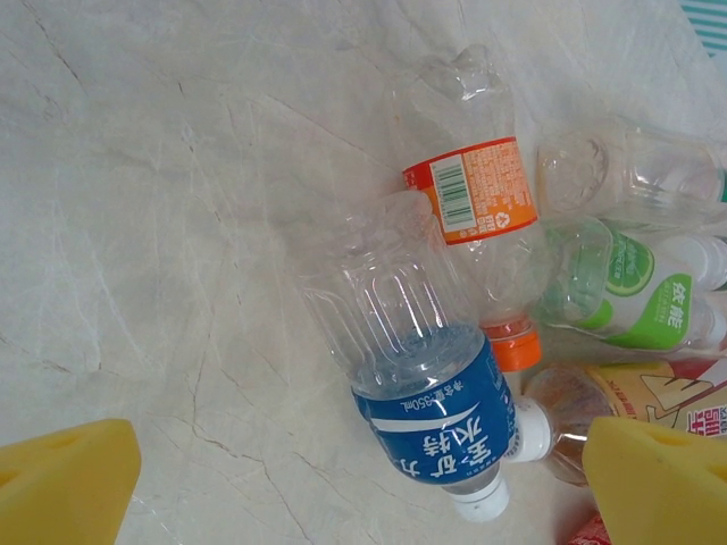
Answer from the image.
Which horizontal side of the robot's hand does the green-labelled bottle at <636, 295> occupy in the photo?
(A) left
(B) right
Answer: B
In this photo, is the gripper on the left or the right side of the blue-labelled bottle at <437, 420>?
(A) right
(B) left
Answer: B
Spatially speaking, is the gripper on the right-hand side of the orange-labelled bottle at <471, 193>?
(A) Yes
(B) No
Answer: B
